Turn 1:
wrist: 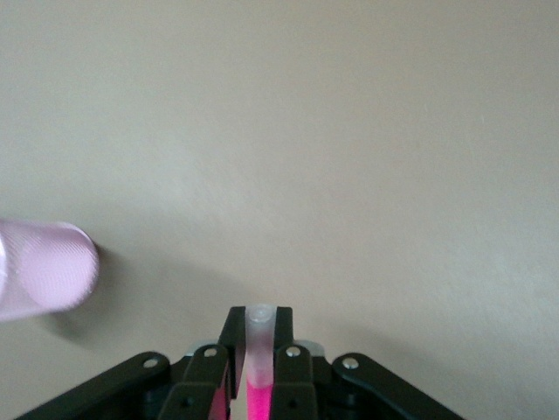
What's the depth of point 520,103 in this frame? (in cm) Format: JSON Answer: {"value_cm": 28.1}
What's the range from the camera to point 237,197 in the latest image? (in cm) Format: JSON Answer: {"value_cm": 30.7}
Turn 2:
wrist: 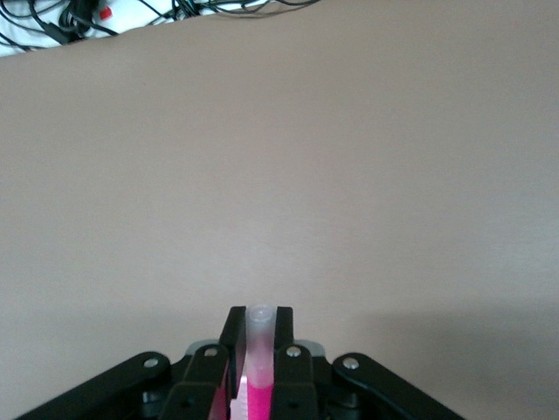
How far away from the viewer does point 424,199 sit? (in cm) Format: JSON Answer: {"value_cm": 34.3}
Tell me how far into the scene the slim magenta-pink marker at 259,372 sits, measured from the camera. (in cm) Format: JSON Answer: {"value_cm": 15.3}
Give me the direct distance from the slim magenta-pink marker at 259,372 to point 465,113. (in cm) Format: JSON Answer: {"value_cm": 33.3}
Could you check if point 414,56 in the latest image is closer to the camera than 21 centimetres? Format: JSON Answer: {"value": false}
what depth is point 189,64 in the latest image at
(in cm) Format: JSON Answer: {"value_cm": 45.3}
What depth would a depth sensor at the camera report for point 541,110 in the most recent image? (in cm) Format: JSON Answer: {"value_cm": 33.3}
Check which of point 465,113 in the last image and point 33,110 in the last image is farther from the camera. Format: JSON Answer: {"value": "point 33,110 in the last image"}
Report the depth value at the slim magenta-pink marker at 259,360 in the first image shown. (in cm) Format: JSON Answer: {"value_cm": 14.9}
